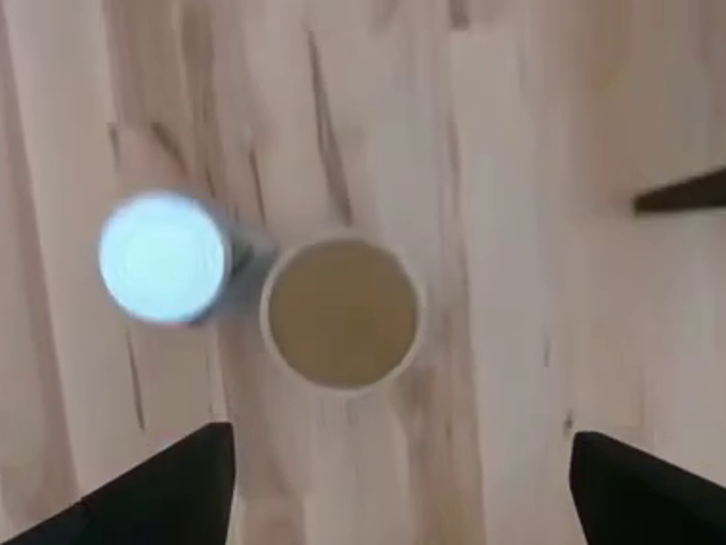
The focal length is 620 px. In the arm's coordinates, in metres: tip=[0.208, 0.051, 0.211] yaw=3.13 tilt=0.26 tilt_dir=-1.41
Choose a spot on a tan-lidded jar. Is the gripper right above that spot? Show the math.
Tan-lidded jar: pixel (341, 310)
Going straight down, the gripper lands at: (393, 369)
Offset right in the picture: about -0.019 m
Offset up in the picture: about 0.021 m
Picture right, in the arm's axes = (cos(yaw), sin(yaw)) = (cos(3.13), sin(3.13)) = (-1.000, 0.012)
Picture up, in the arm's axes = (-sin(yaw), cos(yaw)) = (-0.012, -1.000)
Move = offset right * picture right + offset up * picture up = -0.019 * (-1.000, 0.012) + 0.021 * (-0.012, -1.000) = (0.019, -0.021) m
Goal = tip + move = (0.208, 0.051) + (0.019, -0.021) = (0.227, 0.030) m
Distance to move = sqrt(0.019^2 + (-0.021)^2) = 0.028 m
Lined up (within 0.02 m)? 0.028 >= 0.02, so no
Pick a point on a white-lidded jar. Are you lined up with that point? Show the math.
White-lidded jar: pixel (165, 259)
Going straight down, the gripper lands at: (393, 369)
Offset right in the picture: about -0.080 m
Offset up in the picture: about 0.038 m
Picture right, in the arm's axes = (cos(yaw), sin(yaw)) = (cos(3.13), sin(3.13)) = (-1.000, 0.012)
Picture up, in the arm's axes = (-sin(yaw), cos(yaw)) = (-0.012, -1.000)
Move = offset right * picture right + offset up * picture up = -0.080 * (-1.000, 0.012) + 0.038 * (-0.012, -1.000) = (0.080, -0.039) m
Goal = tip + move = (0.208, 0.051) + (0.080, -0.039) = (0.288, 0.012) m
Distance to move = sqrt(0.080^2 + (-0.039)^2) = 0.089 m
Lined up (within 0.02 m)? 0.089 >= 0.02, so no
